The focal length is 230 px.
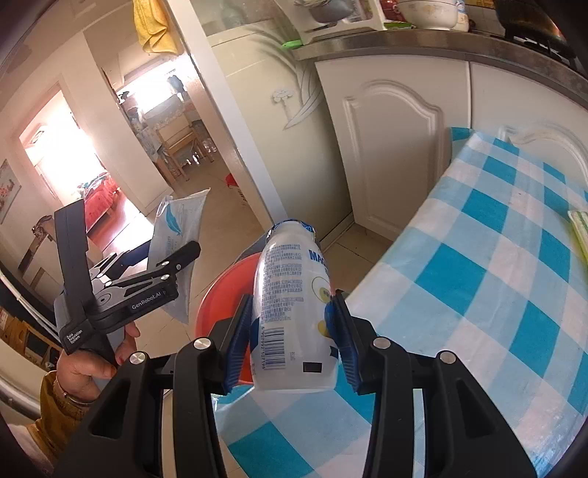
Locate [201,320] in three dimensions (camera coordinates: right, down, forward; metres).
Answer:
(-0.147, 0.120, 0.319)

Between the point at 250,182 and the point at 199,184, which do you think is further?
the point at 199,184

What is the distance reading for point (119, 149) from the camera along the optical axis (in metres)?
1.591

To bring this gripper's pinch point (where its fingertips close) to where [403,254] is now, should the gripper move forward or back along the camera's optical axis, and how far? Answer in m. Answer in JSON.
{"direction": "forward", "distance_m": 0.072}

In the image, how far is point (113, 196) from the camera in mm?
3159

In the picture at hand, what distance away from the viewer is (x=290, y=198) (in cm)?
76.8

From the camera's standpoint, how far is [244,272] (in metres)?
0.384

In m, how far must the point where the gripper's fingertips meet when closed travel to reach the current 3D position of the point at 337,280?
0.779

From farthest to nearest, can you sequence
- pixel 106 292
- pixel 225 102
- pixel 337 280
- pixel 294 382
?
pixel 337 280 → pixel 225 102 → pixel 106 292 → pixel 294 382

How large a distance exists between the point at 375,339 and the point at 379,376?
1.5cm

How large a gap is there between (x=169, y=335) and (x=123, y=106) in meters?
3.332

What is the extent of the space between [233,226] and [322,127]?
86.6 cm

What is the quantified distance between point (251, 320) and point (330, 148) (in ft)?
2.555

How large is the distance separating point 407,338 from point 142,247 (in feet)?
0.985

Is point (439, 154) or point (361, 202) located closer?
point (439, 154)

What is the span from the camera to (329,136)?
735mm

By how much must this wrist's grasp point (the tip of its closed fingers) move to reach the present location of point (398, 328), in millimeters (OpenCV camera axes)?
(81, 31, 31)

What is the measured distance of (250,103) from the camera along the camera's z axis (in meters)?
0.527

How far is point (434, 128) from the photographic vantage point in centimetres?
37.7

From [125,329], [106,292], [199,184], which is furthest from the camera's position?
[199,184]

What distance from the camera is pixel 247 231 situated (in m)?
1.273

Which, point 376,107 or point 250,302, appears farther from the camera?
point 376,107

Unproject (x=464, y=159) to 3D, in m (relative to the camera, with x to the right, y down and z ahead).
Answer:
(0.257, -0.128, 0.256)

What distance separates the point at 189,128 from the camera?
202.0 cm

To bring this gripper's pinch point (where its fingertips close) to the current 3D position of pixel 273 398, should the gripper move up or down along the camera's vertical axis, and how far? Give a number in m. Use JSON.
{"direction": "down", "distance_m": 0.088}

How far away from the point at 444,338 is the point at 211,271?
117.7 cm

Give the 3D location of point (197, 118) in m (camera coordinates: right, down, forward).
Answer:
(-1.119, -1.427, 2.117)
